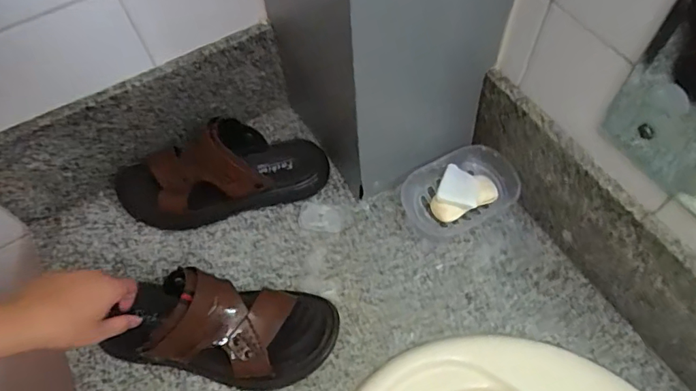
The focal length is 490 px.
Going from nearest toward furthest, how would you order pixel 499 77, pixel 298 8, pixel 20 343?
pixel 20 343
pixel 499 77
pixel 298 8

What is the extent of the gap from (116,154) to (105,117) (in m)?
0.069

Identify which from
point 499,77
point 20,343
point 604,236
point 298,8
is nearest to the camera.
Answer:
point 20,343

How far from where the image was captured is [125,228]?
0.663m

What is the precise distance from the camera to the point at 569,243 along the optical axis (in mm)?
618

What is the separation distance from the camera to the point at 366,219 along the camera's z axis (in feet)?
2.180

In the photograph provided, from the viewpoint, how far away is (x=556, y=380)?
549 mm

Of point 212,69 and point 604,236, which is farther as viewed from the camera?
point 212,69

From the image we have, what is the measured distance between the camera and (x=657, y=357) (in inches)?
22.09

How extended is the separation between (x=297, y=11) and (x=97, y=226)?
1.361ft

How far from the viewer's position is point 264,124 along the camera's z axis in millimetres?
774

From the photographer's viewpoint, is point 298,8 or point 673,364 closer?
point 673,364

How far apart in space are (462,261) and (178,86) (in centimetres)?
43.3

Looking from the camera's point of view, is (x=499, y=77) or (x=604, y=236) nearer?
(x=604, y=236)

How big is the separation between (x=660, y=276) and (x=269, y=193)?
0.464 m

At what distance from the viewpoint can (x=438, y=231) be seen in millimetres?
617

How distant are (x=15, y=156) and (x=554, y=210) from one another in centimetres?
67.6

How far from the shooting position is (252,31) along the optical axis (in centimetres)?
64.5

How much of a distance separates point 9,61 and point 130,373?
369 millimetres

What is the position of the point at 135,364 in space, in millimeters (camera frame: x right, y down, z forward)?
(-249, 198, 573)

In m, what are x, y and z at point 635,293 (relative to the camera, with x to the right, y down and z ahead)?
(0.323, 0.111, 0.548)

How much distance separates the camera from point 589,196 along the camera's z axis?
53.5 cm

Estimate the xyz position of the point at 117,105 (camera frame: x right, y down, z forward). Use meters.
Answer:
(-0.287, -0.112, 0.608)
